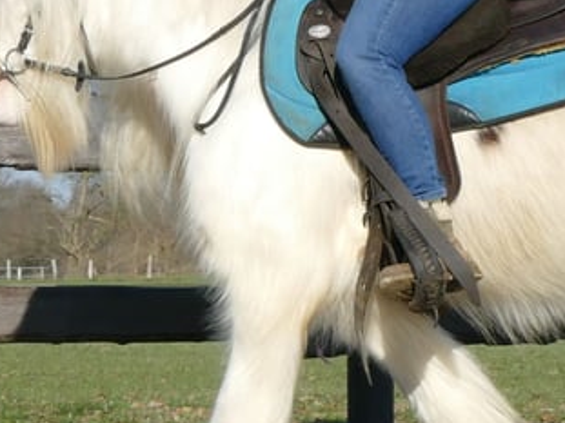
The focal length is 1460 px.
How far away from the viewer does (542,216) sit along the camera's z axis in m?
4.96

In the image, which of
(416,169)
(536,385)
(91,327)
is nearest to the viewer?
(416,169)

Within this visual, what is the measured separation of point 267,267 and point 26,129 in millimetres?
1288

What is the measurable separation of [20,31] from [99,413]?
329 inches

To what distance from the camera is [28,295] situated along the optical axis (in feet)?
23.7

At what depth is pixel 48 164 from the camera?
226 inches

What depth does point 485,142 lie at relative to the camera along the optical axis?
5.01m

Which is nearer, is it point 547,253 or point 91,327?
point 547,253

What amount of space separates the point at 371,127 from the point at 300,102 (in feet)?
0.98

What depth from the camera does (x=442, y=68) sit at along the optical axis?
197 inches

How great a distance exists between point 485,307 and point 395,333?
340 mm

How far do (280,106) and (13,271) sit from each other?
197ft

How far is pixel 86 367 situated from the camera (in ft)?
74.4

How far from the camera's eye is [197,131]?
5254 millimetres

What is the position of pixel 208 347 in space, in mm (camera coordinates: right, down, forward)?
(-1328, 2447, 26542)

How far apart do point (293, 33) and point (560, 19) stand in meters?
0.94

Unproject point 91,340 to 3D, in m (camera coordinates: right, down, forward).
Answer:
(-0.92, 0.62, 7.21)

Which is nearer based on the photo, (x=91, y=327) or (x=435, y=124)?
(x=435, y=124)

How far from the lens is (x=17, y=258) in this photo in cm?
6011

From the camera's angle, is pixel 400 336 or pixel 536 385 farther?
pixel 536 385

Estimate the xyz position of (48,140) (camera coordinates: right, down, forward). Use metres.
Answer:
(-0.89, -0.27, 5.68)

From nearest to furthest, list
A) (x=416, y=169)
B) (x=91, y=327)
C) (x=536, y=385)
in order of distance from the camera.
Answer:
(x=416, y=169) < (x=91, y=327) < (x=536, y=385)

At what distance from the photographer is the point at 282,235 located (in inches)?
194
